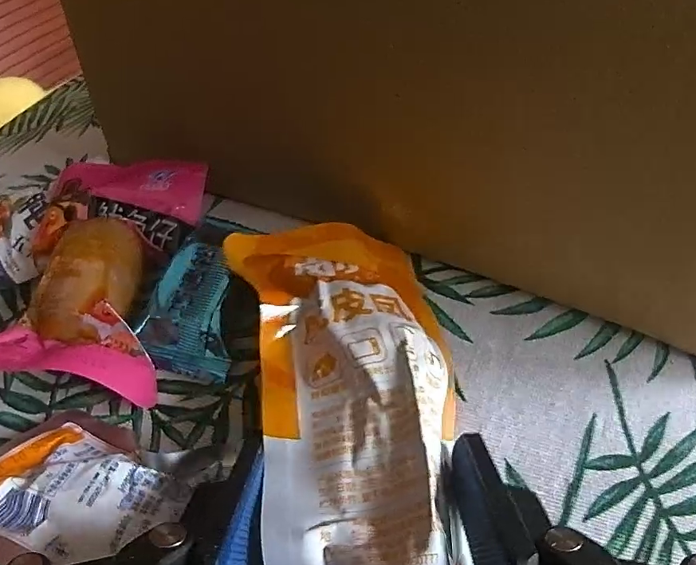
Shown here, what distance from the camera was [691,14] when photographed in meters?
0.075

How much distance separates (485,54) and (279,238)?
0.083 m

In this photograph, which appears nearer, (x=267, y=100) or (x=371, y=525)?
(x=371, y=525)

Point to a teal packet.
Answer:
(192, 308)

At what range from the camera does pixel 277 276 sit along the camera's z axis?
0.138m

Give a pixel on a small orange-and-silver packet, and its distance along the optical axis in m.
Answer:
(57,497), 0.098 m

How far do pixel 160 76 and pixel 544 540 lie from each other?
0.193 m

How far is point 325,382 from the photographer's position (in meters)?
0.113

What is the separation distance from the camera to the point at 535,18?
0.097m

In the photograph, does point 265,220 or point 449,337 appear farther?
point 265,220

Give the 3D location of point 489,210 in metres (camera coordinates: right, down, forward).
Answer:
(0.043, -0.022, 0.145)

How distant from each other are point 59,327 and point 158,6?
114mm

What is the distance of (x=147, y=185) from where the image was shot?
0.581 feet

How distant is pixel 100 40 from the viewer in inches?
6.77

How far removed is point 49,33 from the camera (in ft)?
2.313

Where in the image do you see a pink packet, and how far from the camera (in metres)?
(88, 284), 0.134 metres

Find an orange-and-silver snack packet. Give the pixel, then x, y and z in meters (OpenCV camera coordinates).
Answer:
(367, 417), at (0.004, 0.029, 0.103)

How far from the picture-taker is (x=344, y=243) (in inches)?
6.12

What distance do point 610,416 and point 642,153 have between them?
77mm

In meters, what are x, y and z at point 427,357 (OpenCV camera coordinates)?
(0.019, 0.018, 0.116)

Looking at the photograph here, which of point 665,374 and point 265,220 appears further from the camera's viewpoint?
point 265,220
